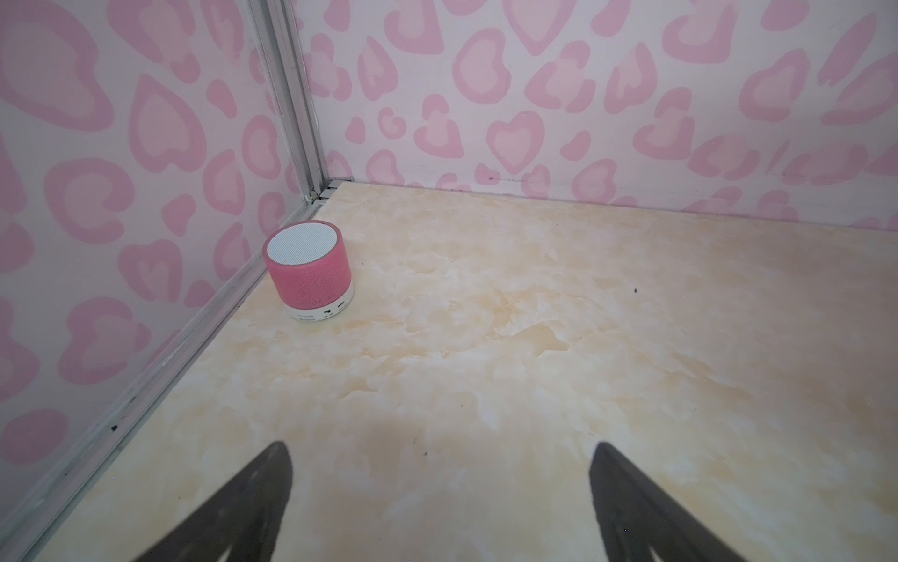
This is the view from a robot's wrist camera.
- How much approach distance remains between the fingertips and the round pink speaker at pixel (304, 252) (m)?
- 0.165 m in the pointing direction.
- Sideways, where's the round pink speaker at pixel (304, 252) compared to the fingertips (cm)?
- Estimate: 9.9 cm left.
